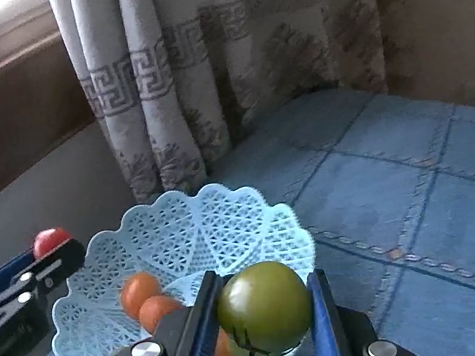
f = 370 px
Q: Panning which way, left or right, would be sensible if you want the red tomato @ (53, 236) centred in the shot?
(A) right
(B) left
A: (B)
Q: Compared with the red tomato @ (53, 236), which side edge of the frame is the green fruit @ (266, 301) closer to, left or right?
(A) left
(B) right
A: (B)
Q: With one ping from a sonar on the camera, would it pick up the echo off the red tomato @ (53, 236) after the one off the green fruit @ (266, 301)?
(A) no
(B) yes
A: (B)
